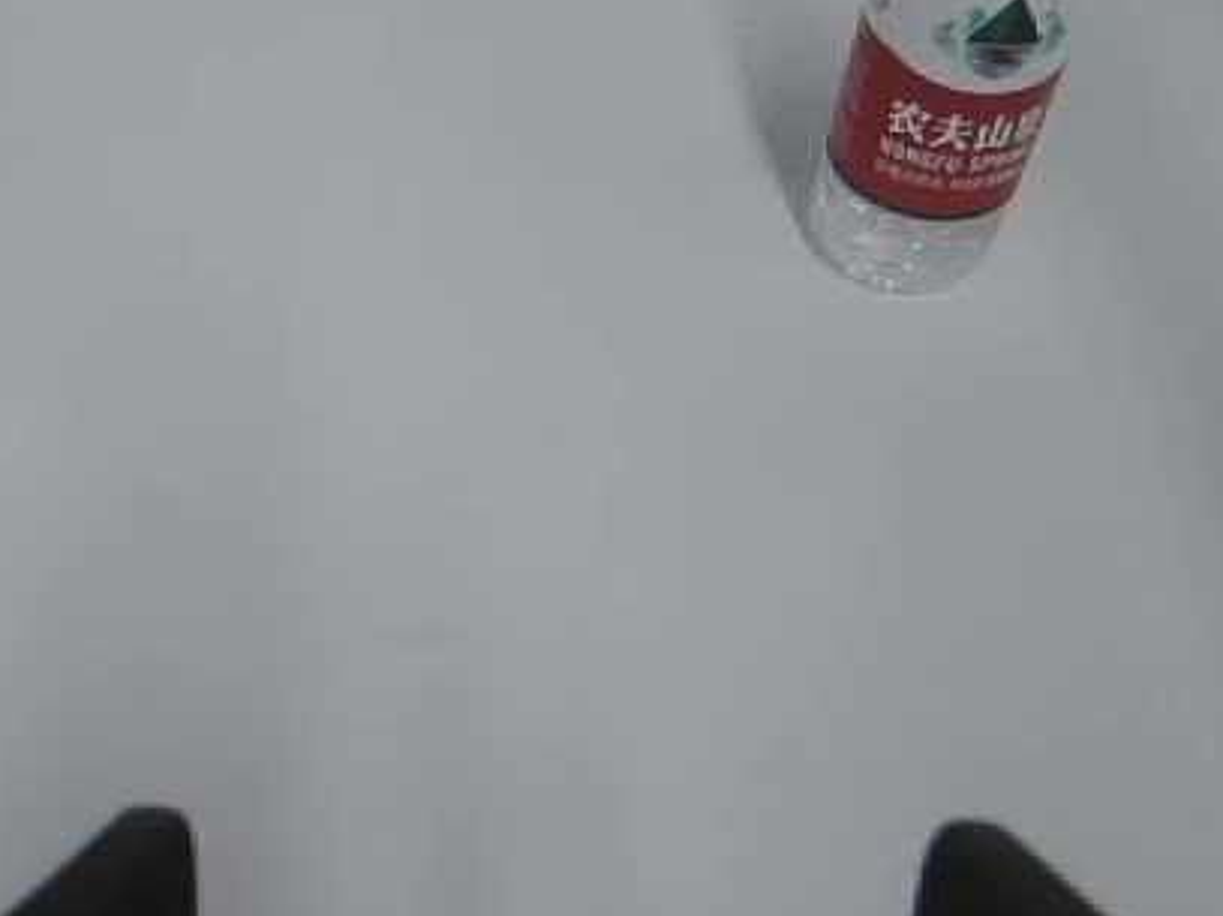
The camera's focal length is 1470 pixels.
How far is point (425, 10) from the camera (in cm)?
58.6
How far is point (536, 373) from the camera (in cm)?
46.1
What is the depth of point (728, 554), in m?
0.419
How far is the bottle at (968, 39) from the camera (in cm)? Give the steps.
Physical size ≈ 6.0 cm
Opposite edges: (862, 0), (1059, 74)
Size in pixels = √((1059 − 862)² + (74 − 0)²) = 210 px
Depth = focal length × physical size / size in pixels = 1470 × 6.0 / 210 = 42.0 cm
